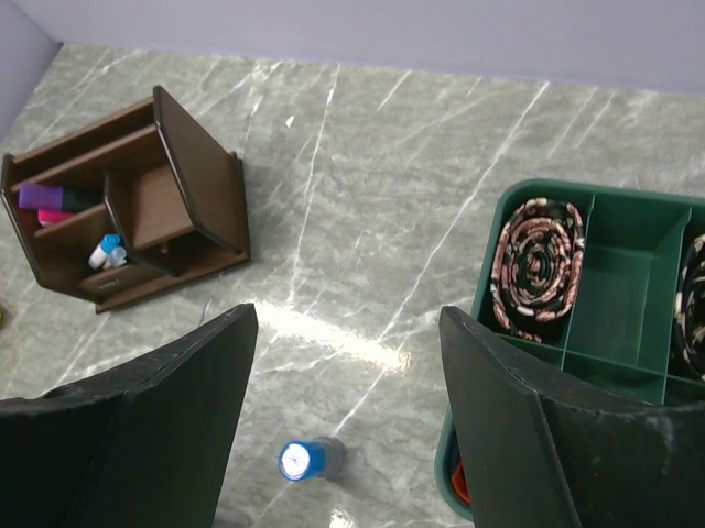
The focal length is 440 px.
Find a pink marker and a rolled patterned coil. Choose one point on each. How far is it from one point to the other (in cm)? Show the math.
Pink marker: at (53, 216), depth ≈ 42.5 cm
Rolled patterned coil: at (540, 259), depth ≈ 34.8 cm
Difference in the image plane ≈ 45.1 cm
Depth difference = 42.5 − 34.8 = 7.7 cm
Distance = √(difference in the image plane² + depth difference²) = √(45.1² + 7.7²) = 45.8 cm
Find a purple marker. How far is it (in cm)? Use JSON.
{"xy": [44, 196], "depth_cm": 40.8}
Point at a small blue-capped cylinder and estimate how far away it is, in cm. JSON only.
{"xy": [300, 459], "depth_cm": 31.7}
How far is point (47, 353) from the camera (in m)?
0.508
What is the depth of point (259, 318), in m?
0.442
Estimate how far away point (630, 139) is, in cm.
39.6
